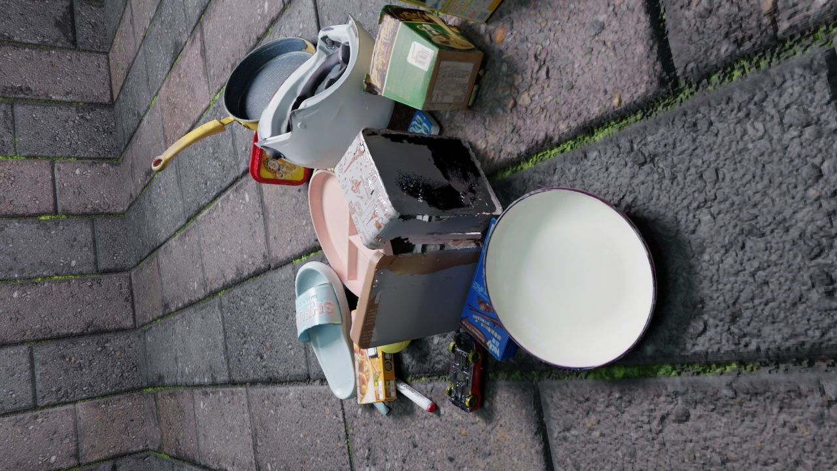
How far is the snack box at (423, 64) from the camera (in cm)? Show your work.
Edge pixels: (373, 48), (482, 74)
True size ≈ 14.4 cm
Size in pixels = √((482 - 373)² + (74 - 48)²) = 112 px
Focal length ≈ 600 px
Depth = focal length · true size / size in pixels = 600 · 14.4 / 112 = 77.1 cm
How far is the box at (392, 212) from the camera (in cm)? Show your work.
Edge pixels: (414, 133), (414, 339)
True size ≈ 25.5 cm
Size in pixels = 339 - 133 = 206 px
Depth = focal length · true size / size in pixels = 600 · 25.5 / 206 = 74.3 cm
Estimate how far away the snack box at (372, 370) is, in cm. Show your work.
Edge pixels: (373, 347), (377, 402)
True size ≈ 8.9 cm
Size in pixels = √((377 - 373)² + (402 - 347)²) = 55 px
Depth = focal length · true size / size in pixels = 600 · 8.9 / 55 = 97.1 cm
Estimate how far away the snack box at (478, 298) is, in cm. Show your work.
Edge pixels: (491, 219), (513, 355)
True size ≈ 16.9 cm
Size in pixels = √((513 - 491)² + (355 - 219)²) = 138 px
Depth = focal length · true size / size in pixels = 600 · 16.9 / 138 = 73.5 cm
